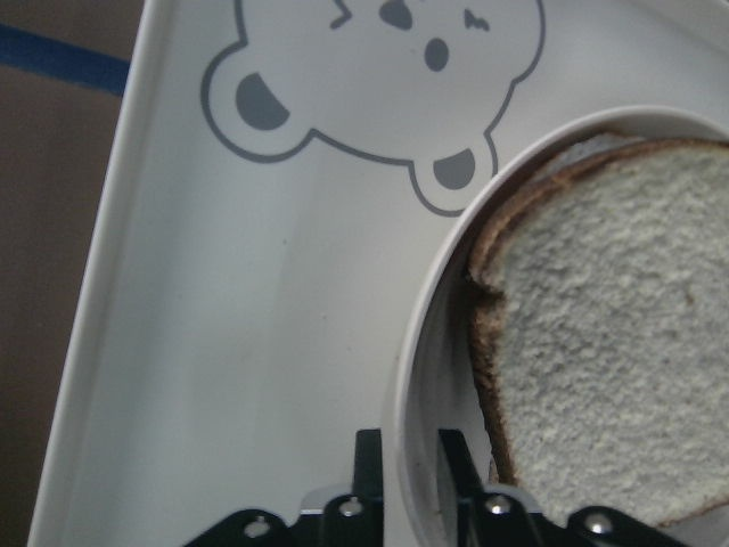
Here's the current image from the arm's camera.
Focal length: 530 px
the point at (x=134, y=312) observed depth:
158 millimetres
the point at (x=116, y=345) observed depth:
157 millimetres
the point at (x=147, y=89) observed depth:
149 millimetres
the point at (x=318, y=251) observed depth:
177 millimetres
the point at (x=203, y=516) observed depth:
174 millimetres
